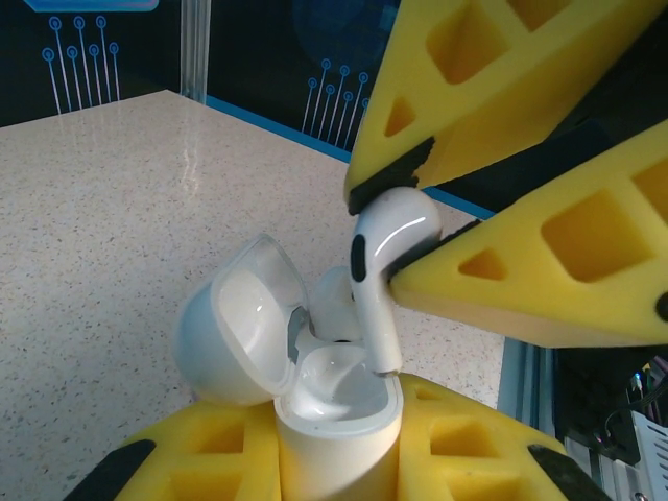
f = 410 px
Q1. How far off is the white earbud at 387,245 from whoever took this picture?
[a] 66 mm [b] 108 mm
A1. a

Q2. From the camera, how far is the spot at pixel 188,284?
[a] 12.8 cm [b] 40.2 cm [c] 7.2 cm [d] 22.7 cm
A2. b

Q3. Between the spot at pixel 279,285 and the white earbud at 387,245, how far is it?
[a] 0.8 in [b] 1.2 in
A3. b

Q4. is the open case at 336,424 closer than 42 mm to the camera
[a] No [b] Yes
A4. a

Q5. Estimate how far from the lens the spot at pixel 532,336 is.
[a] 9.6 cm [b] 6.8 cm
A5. b

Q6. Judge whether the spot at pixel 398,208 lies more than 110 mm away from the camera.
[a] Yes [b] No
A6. b

